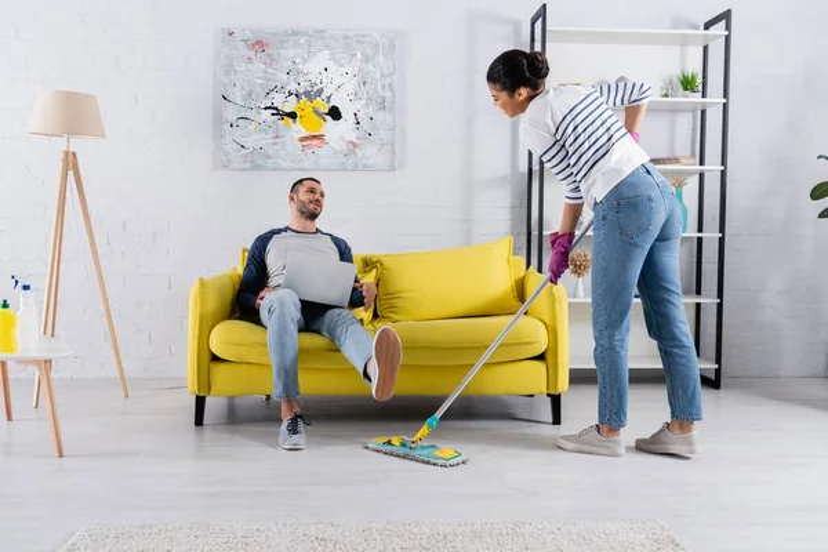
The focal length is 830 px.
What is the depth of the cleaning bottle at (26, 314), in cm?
287.7
